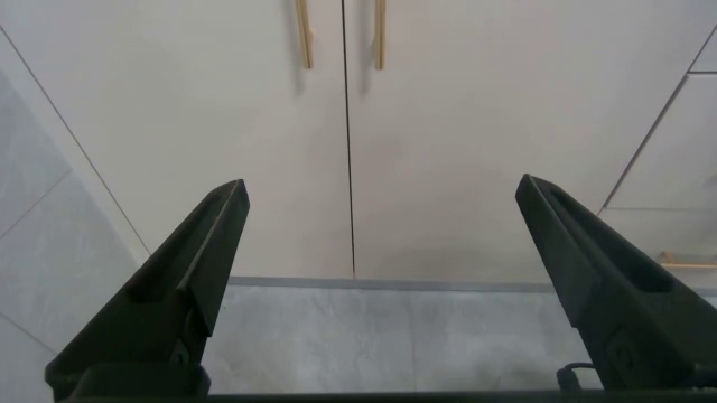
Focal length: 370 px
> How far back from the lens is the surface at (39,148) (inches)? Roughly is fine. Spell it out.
Nineteen inches
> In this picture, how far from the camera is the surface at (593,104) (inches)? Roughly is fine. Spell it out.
Sixteen inches
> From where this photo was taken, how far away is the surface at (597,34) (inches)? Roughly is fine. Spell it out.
Fourteen inches
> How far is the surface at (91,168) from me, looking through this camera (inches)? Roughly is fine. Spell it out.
Twenty inches
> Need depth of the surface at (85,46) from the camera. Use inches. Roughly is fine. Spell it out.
Fifteen inches
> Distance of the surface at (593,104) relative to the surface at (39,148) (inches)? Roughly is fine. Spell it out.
Twenty-seven inches
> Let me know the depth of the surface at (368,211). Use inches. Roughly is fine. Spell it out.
Twenty-one inches
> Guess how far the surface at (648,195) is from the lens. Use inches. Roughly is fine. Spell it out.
Twenty inches
